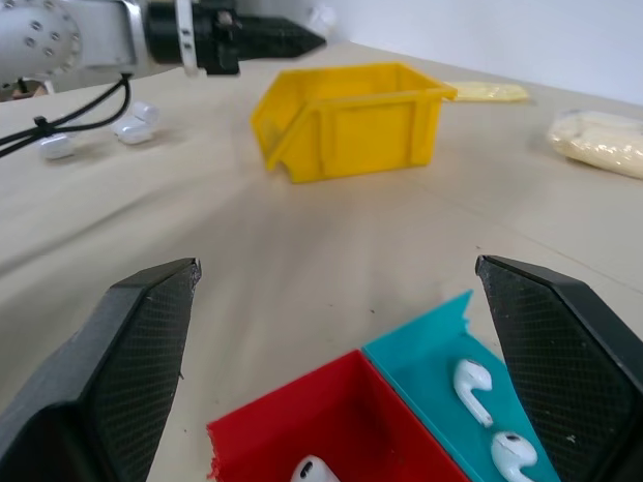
- Pixel (276, 113) is it farther from camera than pixel (323, 261)?
Options: No | Yes
- Yes
- camera to pixel (57, 57) distance pls
Options: 269 millimetres | 123 millimetres | 57 millimetres
- 269 millimetres
- Is pixel (503, 245) at less than 700 millimetres from the camera?
Options: No | Yes
- Yes
- What depth does the camera see pixel (491, 456) at?
Options: 177 millimetres | 97 millimetres | 321 millimetres
- 177 millimetres
- closer to camera: pixel (548, 386) or pixel (273, 145)?
Options: pixel (273, 145) | pixel (548, 386)
- pixel (548, 386)
